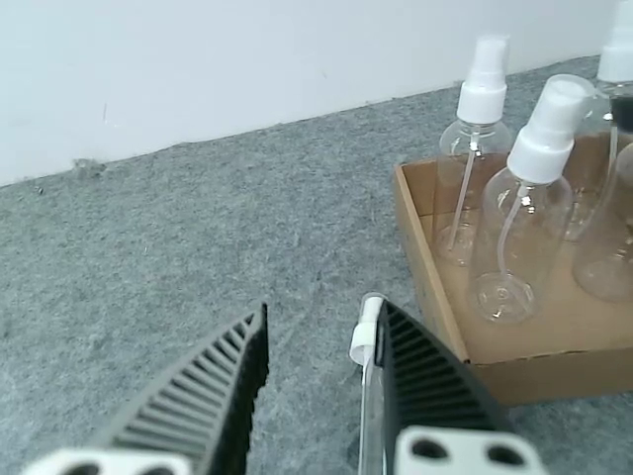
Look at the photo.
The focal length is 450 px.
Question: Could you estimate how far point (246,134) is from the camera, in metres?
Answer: Estimated at 0.511 metres.

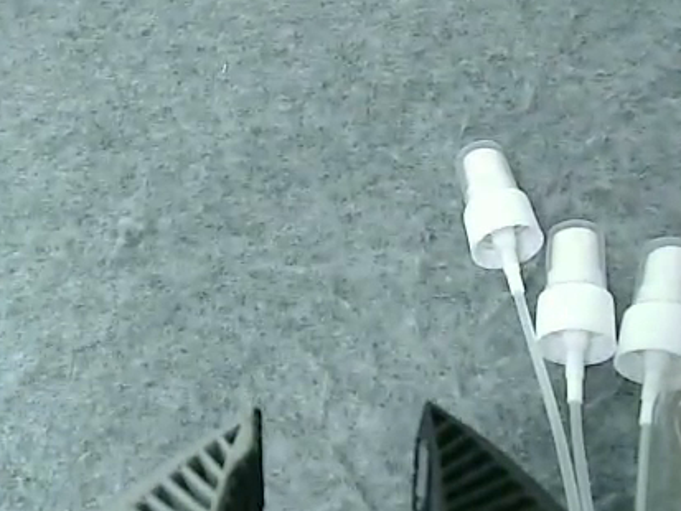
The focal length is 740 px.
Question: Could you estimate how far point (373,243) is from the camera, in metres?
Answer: Estimated at 0.276 metres.

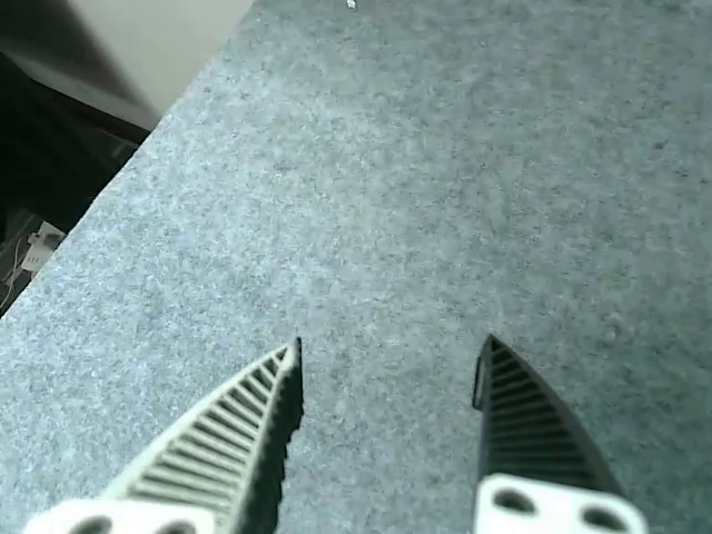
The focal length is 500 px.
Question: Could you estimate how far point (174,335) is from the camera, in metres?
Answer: Estimated at 0.324 metres.

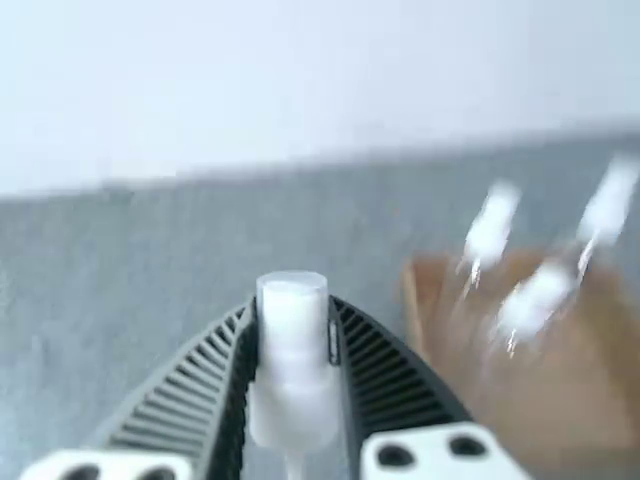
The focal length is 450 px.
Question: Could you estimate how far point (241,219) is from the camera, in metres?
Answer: Estimated at 0.499 metres.

